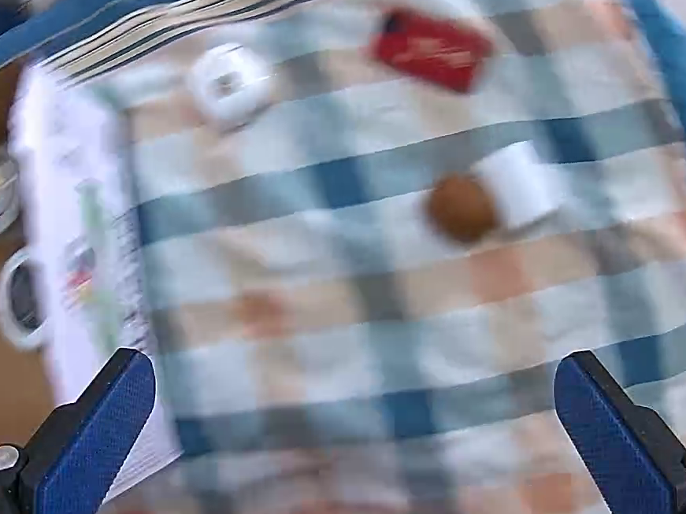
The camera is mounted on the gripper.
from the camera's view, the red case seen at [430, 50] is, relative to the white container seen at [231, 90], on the right.
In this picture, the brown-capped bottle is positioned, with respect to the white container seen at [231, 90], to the right.
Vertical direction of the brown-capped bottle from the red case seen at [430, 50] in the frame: down
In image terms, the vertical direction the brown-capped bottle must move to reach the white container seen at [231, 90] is up.
